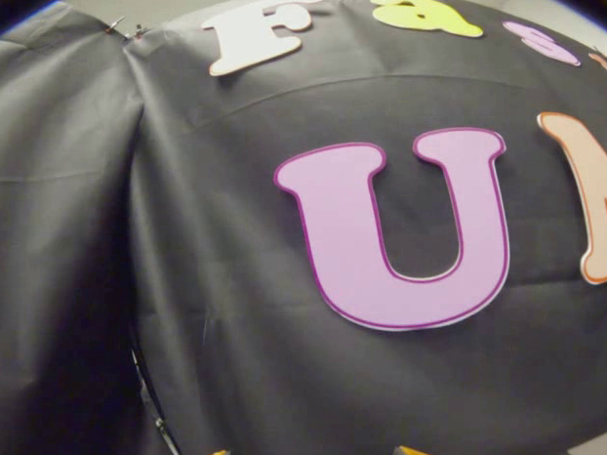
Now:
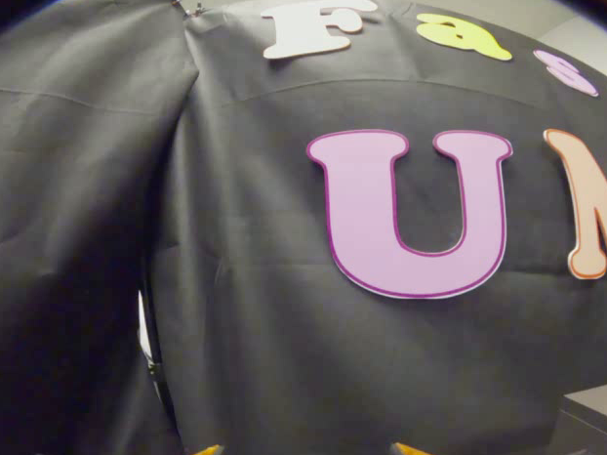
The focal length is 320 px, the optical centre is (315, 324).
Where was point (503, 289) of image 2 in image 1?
[511, 305]
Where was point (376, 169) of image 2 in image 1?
[353, 190]
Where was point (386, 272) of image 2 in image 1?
[382, 305]
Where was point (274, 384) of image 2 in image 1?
[284, 426]
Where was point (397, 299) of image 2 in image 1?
[397, 332]
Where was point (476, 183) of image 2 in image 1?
[468, 189]
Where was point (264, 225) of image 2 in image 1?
[245, 267]
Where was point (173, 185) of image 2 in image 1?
[138, 243]
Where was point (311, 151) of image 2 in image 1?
[279, 179]
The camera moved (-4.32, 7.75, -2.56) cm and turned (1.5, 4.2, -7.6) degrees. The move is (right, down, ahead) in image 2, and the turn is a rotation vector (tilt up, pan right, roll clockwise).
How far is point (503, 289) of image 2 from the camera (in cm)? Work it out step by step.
In image 1: (511, 305)
Lens distortion: too large to triangulate
Depth by eye ≈ 42.2 cm
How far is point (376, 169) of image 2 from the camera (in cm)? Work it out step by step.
In image 1: (353, 190)
Lens distortion: too large to triangulate
Depth by eye ≈ 41.4 cm
